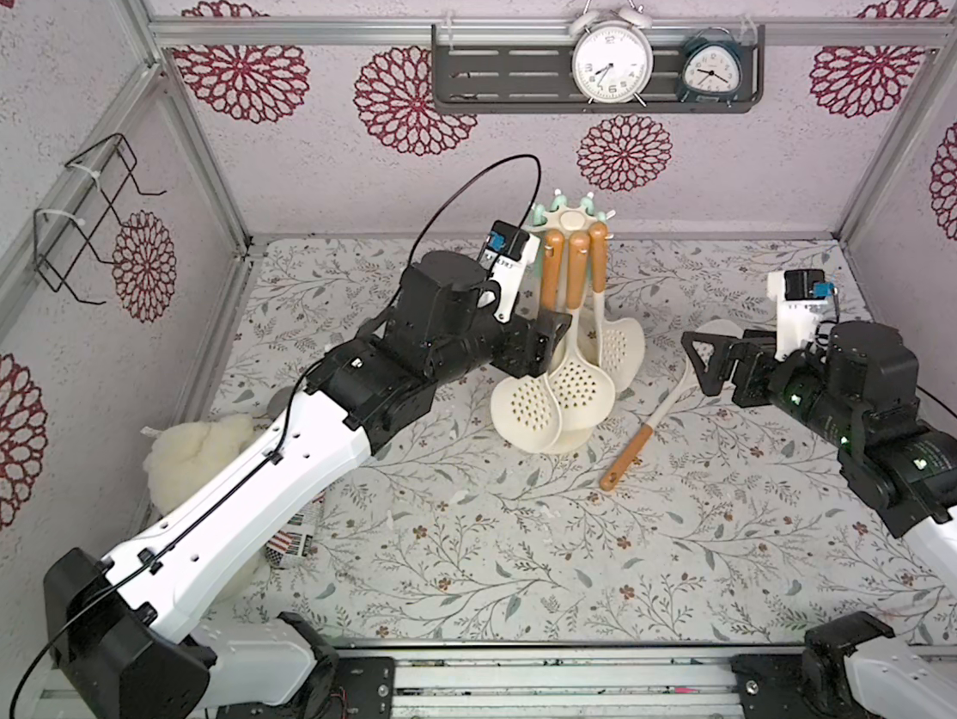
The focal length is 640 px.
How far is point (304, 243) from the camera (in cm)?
123.5
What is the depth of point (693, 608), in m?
0.82
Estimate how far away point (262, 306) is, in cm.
113.6
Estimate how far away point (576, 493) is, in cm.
91.6
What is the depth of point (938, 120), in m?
1.02
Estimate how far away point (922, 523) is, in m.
0.49
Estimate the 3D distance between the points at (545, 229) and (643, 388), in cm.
44.3
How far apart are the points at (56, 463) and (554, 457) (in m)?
0.65
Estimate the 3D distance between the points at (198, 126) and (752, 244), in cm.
101.9
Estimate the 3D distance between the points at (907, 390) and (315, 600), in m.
0.73
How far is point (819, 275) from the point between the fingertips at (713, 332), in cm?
14.2
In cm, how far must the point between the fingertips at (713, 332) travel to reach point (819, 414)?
16.8
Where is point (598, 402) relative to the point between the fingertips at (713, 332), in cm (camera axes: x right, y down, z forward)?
-11.2, 10.6, 15.4
